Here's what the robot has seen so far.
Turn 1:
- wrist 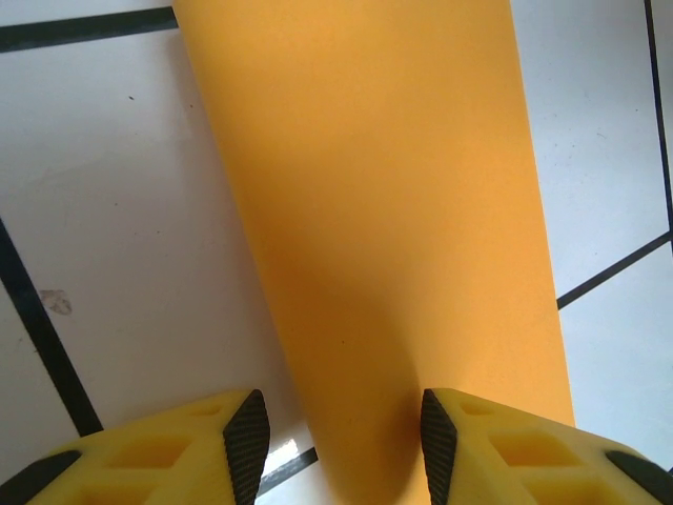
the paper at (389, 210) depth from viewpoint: 99 millimetres
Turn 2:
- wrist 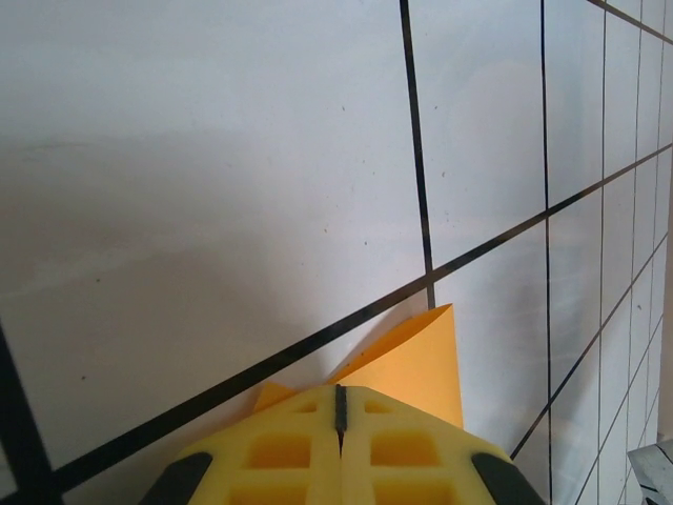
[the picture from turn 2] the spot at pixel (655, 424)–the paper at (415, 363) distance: 583 millimetres
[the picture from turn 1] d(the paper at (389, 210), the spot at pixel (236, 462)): 62 millimetres
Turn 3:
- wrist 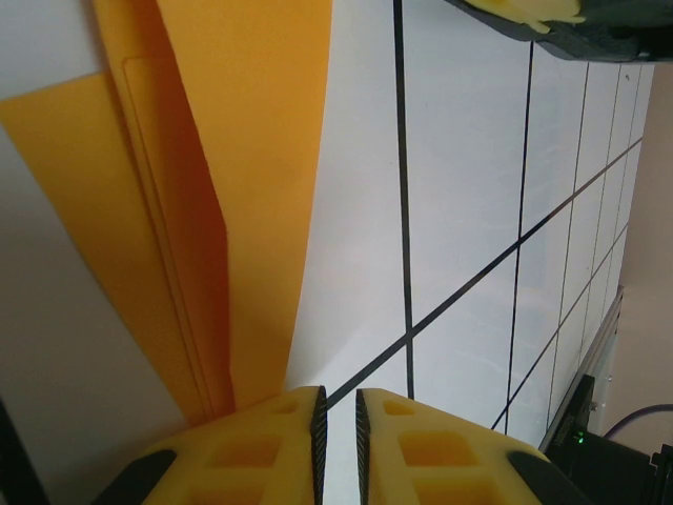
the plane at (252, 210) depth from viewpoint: 78 millimetres
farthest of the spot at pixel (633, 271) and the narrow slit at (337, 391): The spot at pixel (633, 271)
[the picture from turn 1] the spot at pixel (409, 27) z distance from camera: 99 millimetres
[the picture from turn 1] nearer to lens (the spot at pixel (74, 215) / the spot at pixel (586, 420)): The spot at pixel (74, 215)
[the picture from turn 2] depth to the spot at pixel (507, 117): 154 millimetres
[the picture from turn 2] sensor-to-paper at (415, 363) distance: 116 millimetres
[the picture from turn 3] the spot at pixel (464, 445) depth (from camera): 68 millimetres
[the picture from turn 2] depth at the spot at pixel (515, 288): 172 millimetres
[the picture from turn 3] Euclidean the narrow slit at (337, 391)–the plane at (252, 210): 59 millimetres
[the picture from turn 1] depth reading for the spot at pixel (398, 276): 101 millimetres
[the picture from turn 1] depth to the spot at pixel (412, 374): 105 millimetres
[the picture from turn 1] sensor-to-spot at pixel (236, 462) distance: 77 millimetres
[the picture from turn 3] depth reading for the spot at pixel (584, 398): 413 millimetres
